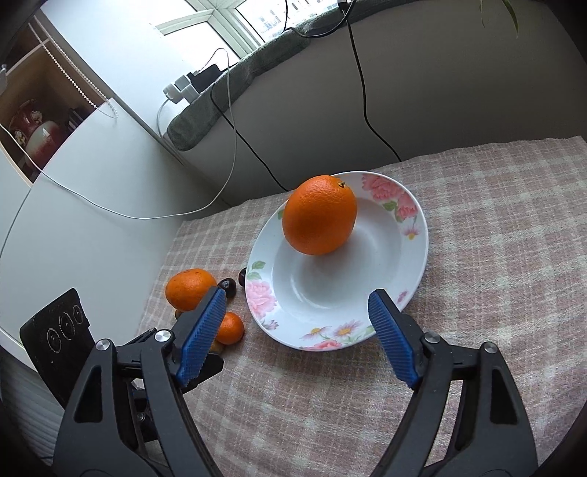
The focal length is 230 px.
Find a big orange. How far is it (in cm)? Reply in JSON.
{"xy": [320, 215], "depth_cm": 17.8}
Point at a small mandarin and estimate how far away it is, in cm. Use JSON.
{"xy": [231, 327], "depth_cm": 21.5}
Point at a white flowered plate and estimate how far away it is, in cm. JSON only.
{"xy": [418, 250], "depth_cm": 14.6}
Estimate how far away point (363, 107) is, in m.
0.304
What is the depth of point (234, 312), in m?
0.257
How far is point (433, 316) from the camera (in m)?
0.139
